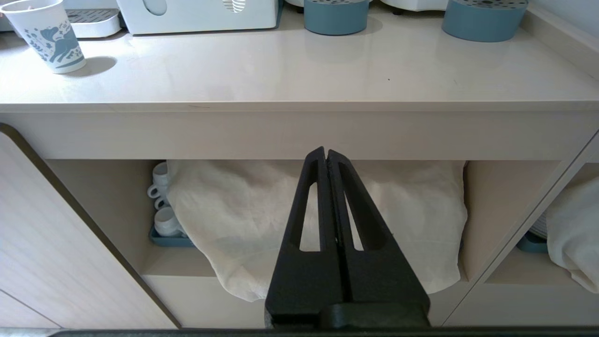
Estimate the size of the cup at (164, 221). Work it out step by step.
Real size ≈ 7.5 cm
Edges: (159, 210), (172, 236)
Size in pixels = sqrt((172 - 159)^2 + (236 - 210)^2) = 29 px
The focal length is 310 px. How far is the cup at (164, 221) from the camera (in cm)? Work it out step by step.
Distance from the camera = focal length * real size / size in pixels = 310 * 7.5 / 29 = 80.2 cm
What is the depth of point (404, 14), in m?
0.619
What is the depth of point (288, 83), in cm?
42.2
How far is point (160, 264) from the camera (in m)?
0.768
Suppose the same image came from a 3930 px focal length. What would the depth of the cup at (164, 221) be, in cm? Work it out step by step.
Distance from the camera = focal length * real size / size in pixels = 3930 * 7.5 / 29 = 1016.4 cm
